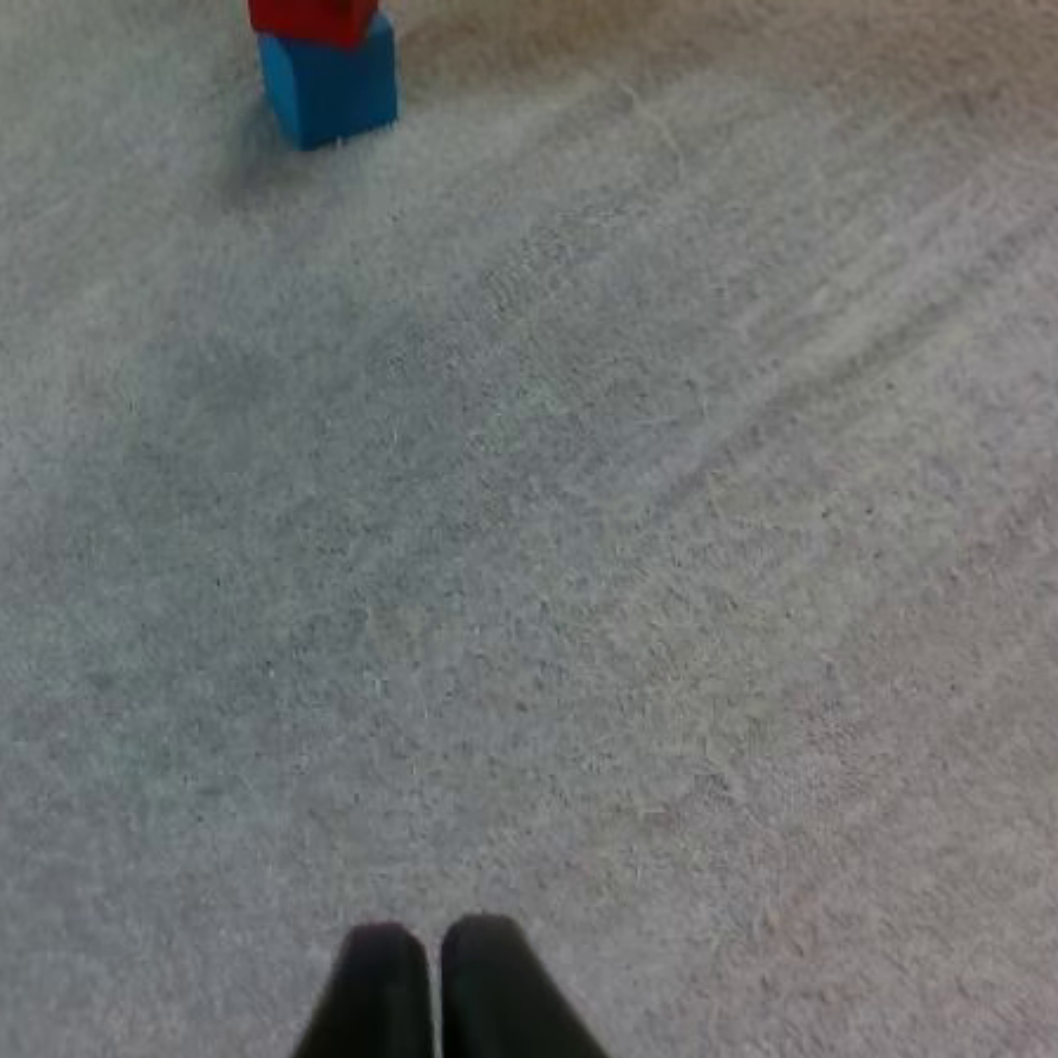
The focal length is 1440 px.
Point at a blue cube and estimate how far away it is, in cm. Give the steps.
Pixel: (334, 86)
Edges: (267, 94), (396, 73)
Size in the image = sqrt((396 - 267)^2 + (94 - 73)^2) = 131 px
True size: about 4.9 cm
Depth = focal length * true size / size in the image = 1440 * 4.9 / 131 = 53.9 cm
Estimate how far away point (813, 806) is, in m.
0.383
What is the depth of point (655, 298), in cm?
48.0
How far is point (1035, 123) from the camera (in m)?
0.511
